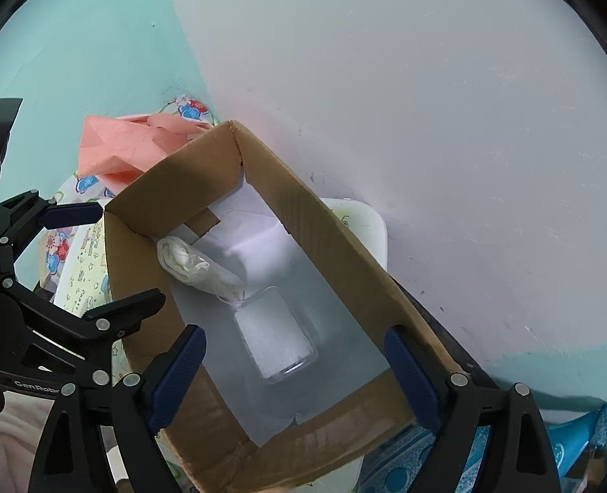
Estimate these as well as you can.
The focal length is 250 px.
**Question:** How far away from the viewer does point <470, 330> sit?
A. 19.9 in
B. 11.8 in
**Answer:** B. 11.8 in

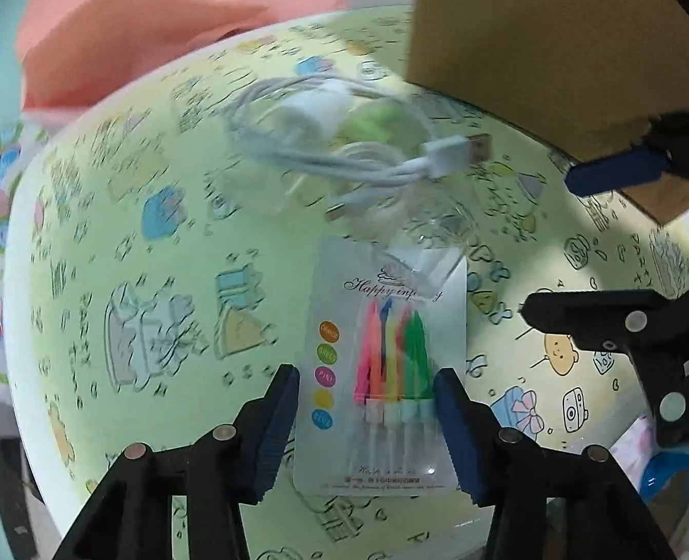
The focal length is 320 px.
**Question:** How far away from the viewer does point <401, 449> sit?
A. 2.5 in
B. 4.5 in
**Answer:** B. 4.5 in

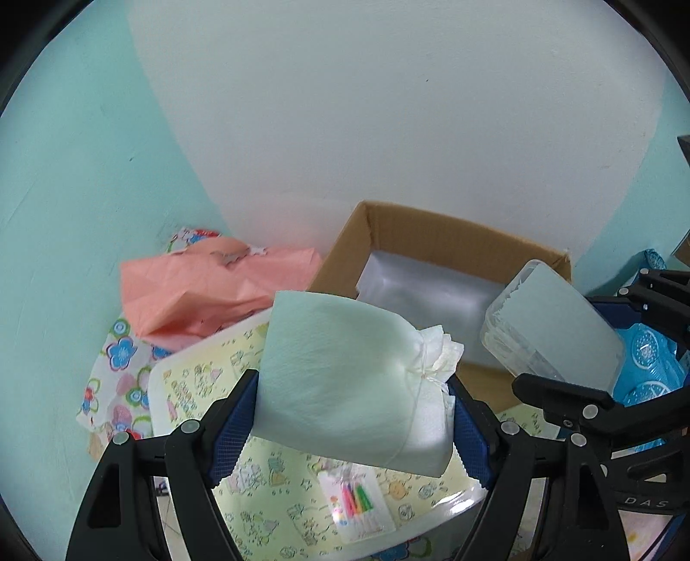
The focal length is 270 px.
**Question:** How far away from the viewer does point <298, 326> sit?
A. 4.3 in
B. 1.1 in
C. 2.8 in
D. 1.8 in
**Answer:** A. 4.3 in

